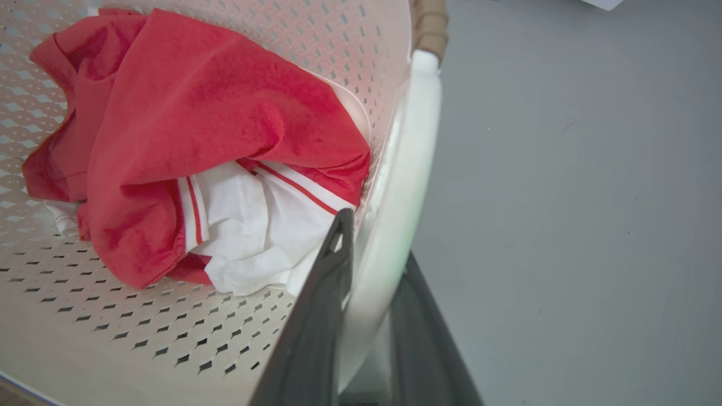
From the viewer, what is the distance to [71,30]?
22.1cm

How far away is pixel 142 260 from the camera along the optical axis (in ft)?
0.636

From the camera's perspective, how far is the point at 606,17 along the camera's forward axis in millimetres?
419

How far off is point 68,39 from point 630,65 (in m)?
0.703

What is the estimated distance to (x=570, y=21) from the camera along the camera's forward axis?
1.385ft

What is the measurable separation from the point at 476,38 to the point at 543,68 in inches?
4.31

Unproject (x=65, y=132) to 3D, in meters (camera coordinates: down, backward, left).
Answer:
(-0.063, -0.243, 0.270)

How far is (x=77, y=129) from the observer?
9.47 inches

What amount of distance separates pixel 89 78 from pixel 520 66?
515mm

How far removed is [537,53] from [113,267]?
565 mm

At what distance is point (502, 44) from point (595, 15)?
16.6 cm

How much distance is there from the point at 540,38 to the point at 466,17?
119 millimetres

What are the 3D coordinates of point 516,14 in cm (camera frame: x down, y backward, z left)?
(-29.2, -42.7, -24.7)

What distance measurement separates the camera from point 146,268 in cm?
19.5

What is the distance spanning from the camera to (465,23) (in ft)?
1.399

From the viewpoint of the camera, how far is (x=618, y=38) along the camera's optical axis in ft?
1.367

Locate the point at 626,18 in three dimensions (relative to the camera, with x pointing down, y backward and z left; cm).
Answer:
(-29.1, -41.8, -42.8)

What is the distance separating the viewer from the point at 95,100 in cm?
23.4
